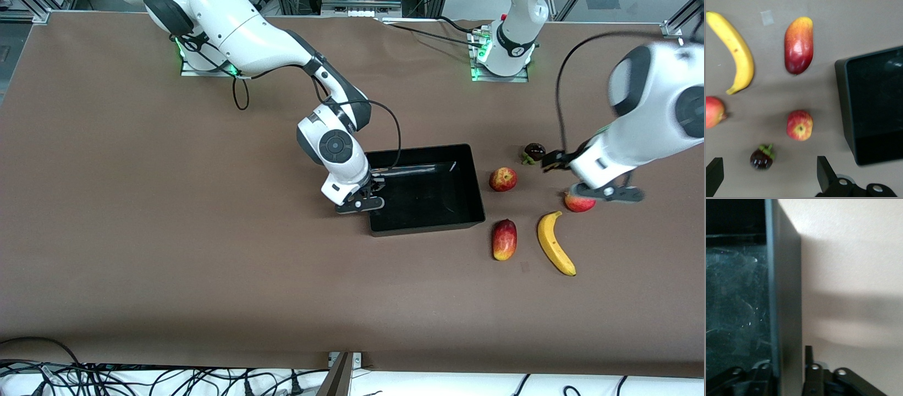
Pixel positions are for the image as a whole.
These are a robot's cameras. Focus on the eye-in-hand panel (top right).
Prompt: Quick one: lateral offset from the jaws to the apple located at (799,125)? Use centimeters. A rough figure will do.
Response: 5cm to the right.

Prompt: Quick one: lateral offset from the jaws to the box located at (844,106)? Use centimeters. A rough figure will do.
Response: 15cm to the right.

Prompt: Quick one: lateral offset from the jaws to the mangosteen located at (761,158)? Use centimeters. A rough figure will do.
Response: 4cm to the left.

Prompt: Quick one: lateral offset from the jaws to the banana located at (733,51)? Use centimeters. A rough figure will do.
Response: 10cm to the left.

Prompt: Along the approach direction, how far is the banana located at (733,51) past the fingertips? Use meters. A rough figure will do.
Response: 0.20m.

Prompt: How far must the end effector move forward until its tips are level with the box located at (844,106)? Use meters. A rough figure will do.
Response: 0.20m.

